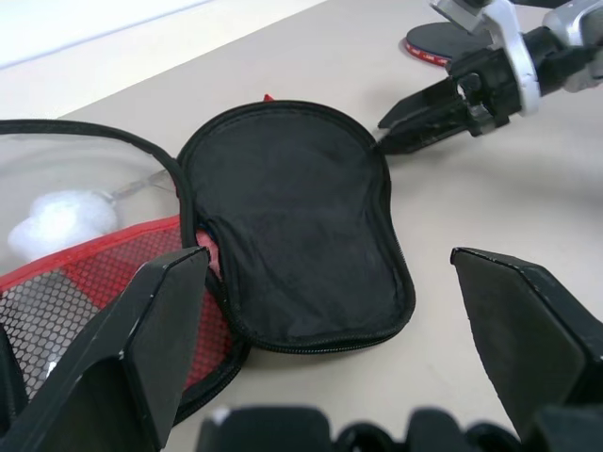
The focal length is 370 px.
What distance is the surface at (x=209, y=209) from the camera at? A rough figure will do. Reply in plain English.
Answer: It's roughly 28 cm from the lens.
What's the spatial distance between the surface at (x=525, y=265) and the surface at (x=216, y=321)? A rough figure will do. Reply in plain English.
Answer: About 18 cm.
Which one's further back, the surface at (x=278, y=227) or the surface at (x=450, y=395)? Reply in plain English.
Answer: That would be the surface at (x=278, y=227).
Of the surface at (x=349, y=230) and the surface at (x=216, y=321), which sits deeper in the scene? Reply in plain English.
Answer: My answer is the surface at (x=349, y=230).
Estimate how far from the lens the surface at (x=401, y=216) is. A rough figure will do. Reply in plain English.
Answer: About 29 cm.
